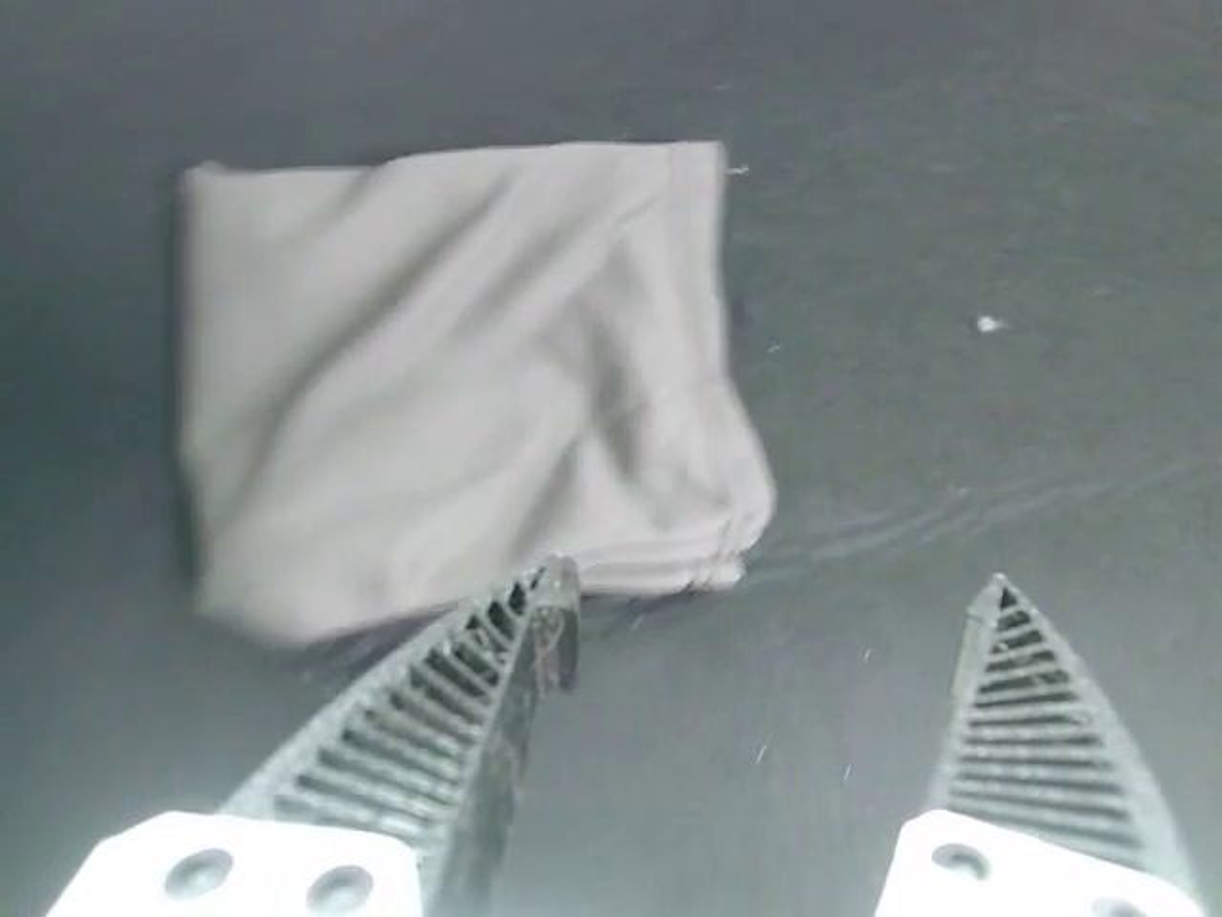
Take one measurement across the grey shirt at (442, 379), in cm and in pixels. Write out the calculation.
Actual span ≈ 19.1 cm
Opposite edges: (181, 412), (727, 345)
Apparent span = √((727 - 181)² + (412 - 345)²) = 550 px
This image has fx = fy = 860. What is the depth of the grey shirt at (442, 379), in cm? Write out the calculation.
Depth = focal length · actual span / apparent span = 860 · 19.1 / 550 = 29.9 cm
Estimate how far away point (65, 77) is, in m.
0.312
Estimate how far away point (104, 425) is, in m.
0.298
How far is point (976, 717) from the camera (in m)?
0.095
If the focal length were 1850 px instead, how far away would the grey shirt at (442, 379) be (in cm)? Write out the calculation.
Depth = focal length · actual span / apparent span = 1850 · 19.1 / 550 = 64.2 cm
